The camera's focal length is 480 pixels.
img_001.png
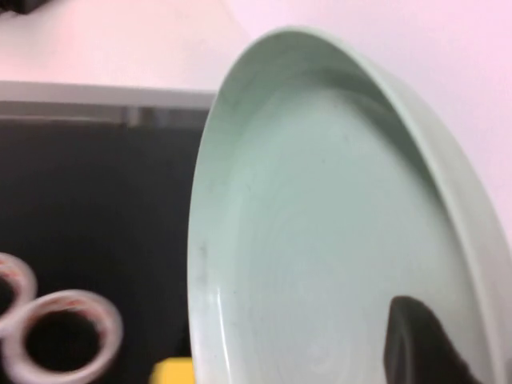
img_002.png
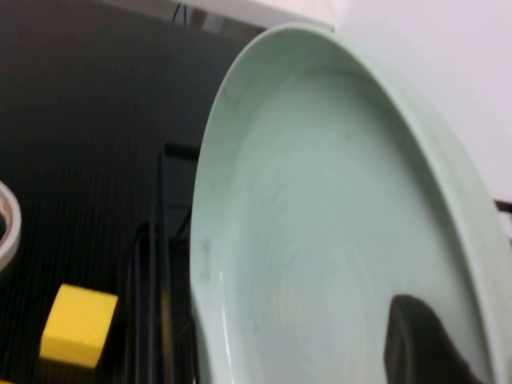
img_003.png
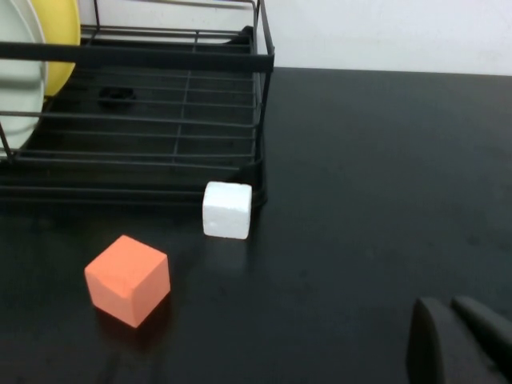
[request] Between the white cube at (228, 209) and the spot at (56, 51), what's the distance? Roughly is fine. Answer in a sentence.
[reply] distance from the white cube at (228, 209) to the spot at (56, 51) is roughly 14 centimeters
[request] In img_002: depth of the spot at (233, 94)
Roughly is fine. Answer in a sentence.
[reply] The estimated depth of the spot at (233, 94) from the camera is 23 centimeters.
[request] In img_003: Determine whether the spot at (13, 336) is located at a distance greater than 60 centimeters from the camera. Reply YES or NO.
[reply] NO
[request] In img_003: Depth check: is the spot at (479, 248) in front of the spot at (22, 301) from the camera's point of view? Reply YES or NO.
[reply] NO
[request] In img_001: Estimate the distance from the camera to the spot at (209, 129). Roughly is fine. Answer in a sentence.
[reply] The camera is separated from the spot at (209, 129) by 25 centimeters.
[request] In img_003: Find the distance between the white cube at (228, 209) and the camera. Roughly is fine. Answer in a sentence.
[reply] The z-distance from the camera to the white cube at (228, 209) is 32 centimeters.
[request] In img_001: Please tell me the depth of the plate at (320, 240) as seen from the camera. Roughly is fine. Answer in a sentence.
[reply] The plate at (320, 240) is at a depth of 21 centimeters.
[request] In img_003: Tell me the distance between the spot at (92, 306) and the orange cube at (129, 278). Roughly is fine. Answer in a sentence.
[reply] The distance from the spot at (92, 306) to the orange cube at (129, 278) is 4 centimeters.
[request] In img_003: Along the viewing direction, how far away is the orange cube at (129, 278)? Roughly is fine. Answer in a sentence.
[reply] Seen from the camera, the orange cube at (129, 278) lies at a depth of 26 centimeters.
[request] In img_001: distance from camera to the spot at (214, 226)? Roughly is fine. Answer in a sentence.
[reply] In camera coordinates, the spot at (214, 226) has a depth of 27 centimeters.
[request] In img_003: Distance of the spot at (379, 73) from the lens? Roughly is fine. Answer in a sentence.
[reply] Looking through the camera, the spot at (379, 73) is about 55 centimeters away.
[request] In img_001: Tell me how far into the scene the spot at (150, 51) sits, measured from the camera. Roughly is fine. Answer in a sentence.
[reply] The image puts the spot at (150, 51) at a depth of 75 centimeters.
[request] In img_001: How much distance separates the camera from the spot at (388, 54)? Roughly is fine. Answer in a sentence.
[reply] The spot at (388, 54) is at a depth of 62 centimeters.
